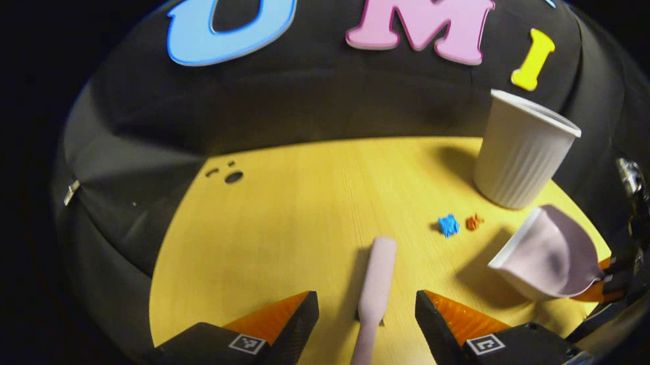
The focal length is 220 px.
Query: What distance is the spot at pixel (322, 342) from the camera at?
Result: Approx. 17.5 cm.
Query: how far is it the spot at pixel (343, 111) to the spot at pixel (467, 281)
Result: Approx. 41.6 cm.
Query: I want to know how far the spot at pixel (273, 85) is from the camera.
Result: Approx. 35.8 cm.
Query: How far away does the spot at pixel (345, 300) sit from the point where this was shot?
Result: Approx. 21.7 cm.
